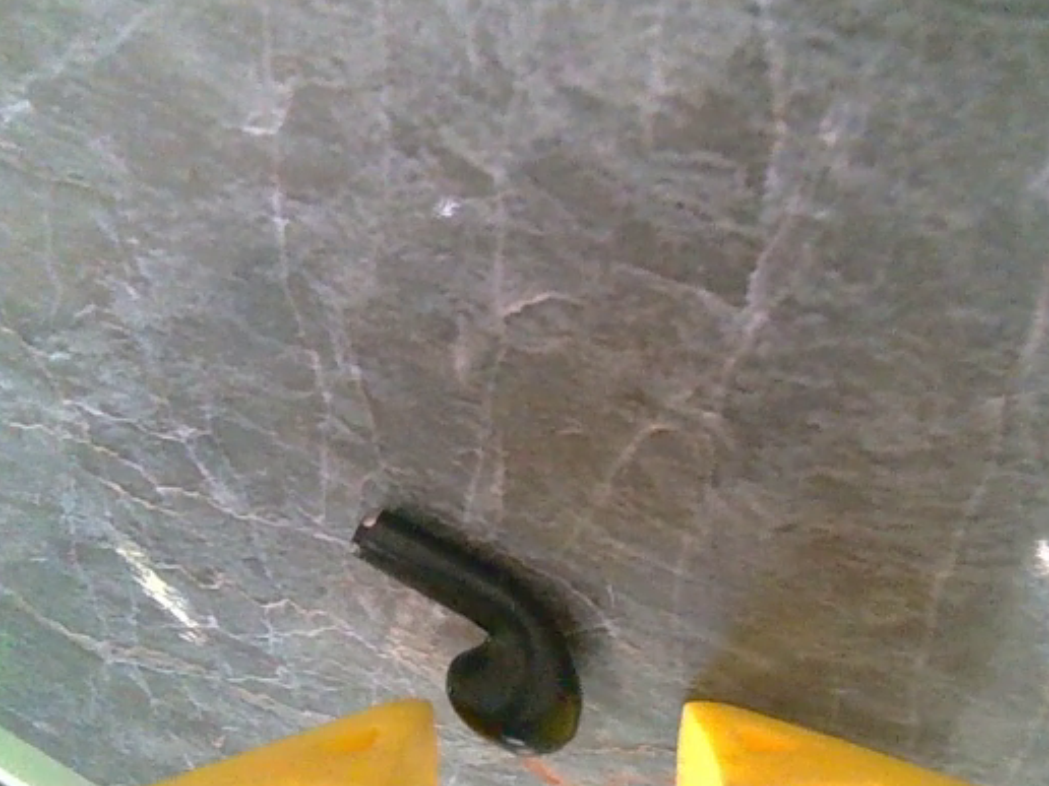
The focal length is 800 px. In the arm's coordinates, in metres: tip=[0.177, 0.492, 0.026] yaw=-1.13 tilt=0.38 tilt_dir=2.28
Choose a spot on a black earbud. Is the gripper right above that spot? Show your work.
Black earbud: pixel (490, 642)
Spot straight below the gripper: (558, 734)
Error right in the image ≈ -0.007 m
Error up in the image ≈ 0.014 m
Image right, in the arm's axes = (cos(yaw), sin(yaw)) = (cos(-1.13), sin(-1.13)) = (0.427, -0.904)
Image up, in the arm's axes = (-sin(yaw), cos(yaw)) = (0.904, 0.427)
Move = error right · image right + error up · image up = -0.007 · (0.427, -0.904) + 0.014 · (0.904, 0.427) = (0.010, 0.012) m
New position = tip + move = (0.177, 0.492) + (0.010, 0.012) = (0.187, 0.504) m
Distance to move = √(0.010² + 0.012²) = 0.016 m
Lined up (within 0.02 m)? 0.016 < 0.02, so yes
